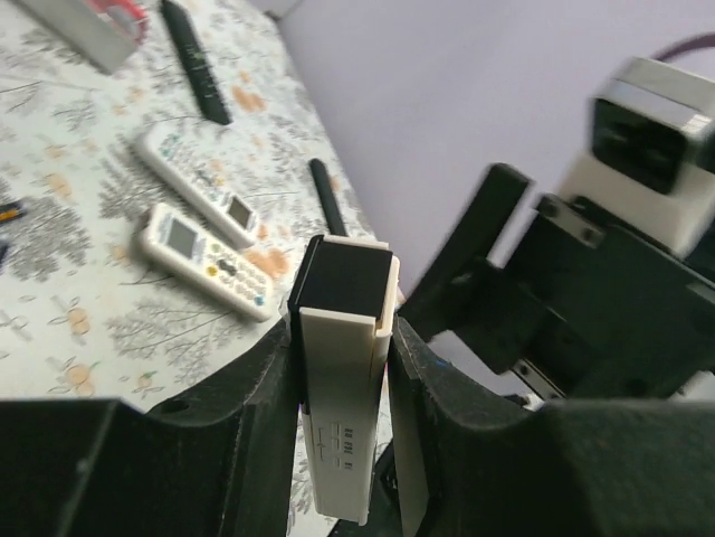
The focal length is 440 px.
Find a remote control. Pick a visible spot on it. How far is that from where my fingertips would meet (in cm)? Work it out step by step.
Where the fingertips would meet: at (344, 325), depth ≈ 14.9 cm
Remote control: at (172, 239), depth ≈ 32.6 cm
Ahead = object depth - fingertip depth = 32.6 - 14.9 = 17.7 cm
Right of the fingertips ≈ -13.0 cm
Down from the fingertips ≈ -4.2 cm
Distance = √(ahead² + right² + down²) = √(17.7² + (-13.0)² + (-4.2)²) = 22.4 cm
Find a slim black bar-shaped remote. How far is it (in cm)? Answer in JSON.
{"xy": [192, 56], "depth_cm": 48.4}
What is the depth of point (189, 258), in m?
0.332
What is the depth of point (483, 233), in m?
0.210
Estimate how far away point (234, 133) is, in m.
0.518
